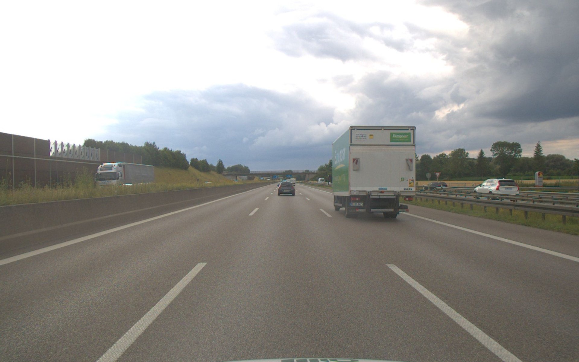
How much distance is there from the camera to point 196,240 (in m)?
12.3

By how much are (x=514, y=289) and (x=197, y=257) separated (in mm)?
5737

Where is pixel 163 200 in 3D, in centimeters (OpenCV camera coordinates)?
(-634, 103, 2357)

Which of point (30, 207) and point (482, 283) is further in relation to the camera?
point (30, 207)

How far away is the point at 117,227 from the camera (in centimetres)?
1561

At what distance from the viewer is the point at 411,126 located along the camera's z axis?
17.5 m

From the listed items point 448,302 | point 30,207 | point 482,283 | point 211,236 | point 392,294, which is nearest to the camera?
point 448,302

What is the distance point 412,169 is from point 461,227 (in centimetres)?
257

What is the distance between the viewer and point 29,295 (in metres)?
6.41

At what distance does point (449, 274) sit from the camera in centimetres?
817

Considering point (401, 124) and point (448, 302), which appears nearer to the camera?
point (448, 302)

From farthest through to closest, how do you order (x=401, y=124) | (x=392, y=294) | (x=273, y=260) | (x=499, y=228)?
(x=401, y=124), (x=499, y=228), (x=273, y=260), (x=392, y=294)

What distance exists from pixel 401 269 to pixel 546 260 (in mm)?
3221

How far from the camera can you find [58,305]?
5979 mm

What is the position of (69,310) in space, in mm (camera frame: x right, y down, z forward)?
(-2619, 1474, 5669)

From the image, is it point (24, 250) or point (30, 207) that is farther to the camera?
point (30, 207)

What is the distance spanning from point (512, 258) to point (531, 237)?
437cm

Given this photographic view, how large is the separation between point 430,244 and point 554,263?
10.3 ft

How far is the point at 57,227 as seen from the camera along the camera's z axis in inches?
491

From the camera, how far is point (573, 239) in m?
13.1

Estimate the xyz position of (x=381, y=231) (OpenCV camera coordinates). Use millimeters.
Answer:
(2658, 1566, 14929)

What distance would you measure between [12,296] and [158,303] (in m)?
1.94

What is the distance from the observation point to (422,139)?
17490mm
